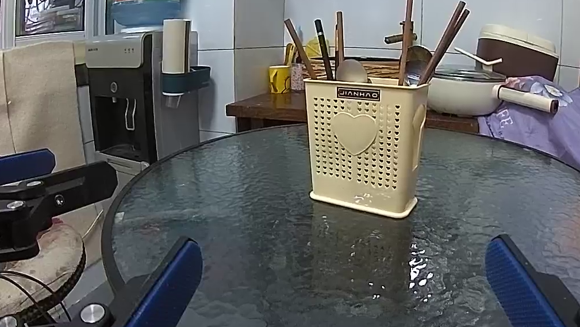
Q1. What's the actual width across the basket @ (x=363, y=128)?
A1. 13.8 cm

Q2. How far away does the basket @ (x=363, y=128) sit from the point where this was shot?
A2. 40.4 cm

